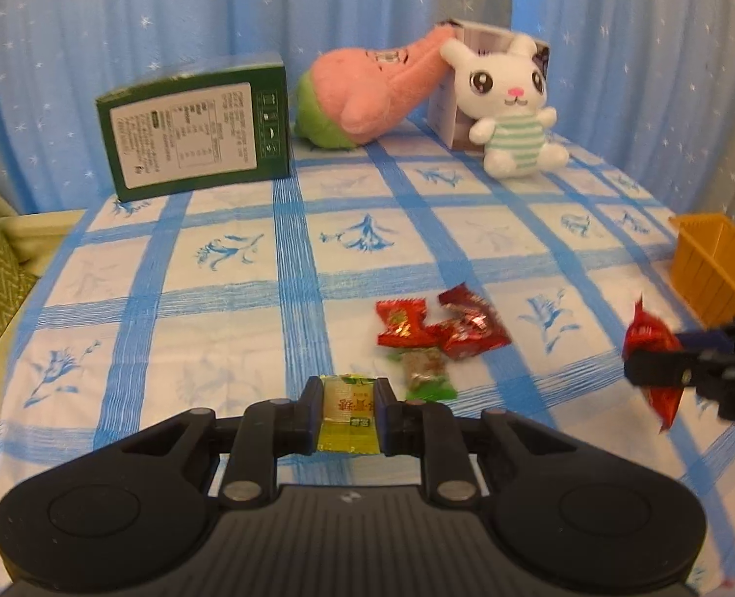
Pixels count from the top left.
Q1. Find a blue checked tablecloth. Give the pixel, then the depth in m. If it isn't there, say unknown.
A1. column 232, row 301, 0.246 m

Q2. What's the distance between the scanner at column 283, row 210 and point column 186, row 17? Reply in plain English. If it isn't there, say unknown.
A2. unknown

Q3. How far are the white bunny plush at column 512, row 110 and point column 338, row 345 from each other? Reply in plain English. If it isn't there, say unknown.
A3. Estimated: 0.348 m.

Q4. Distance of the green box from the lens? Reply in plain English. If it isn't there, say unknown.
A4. 0.324 m or so.

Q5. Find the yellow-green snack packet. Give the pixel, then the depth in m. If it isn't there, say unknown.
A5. column 348, row 419, 0.130 m

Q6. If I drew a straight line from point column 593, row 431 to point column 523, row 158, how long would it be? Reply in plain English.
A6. Around 0.333 m, point to point.

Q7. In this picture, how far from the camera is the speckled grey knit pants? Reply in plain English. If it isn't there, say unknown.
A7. unknown

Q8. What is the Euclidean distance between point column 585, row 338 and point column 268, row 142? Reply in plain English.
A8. It comes to 0.350 m.

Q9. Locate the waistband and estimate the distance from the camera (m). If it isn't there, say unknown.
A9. unknown

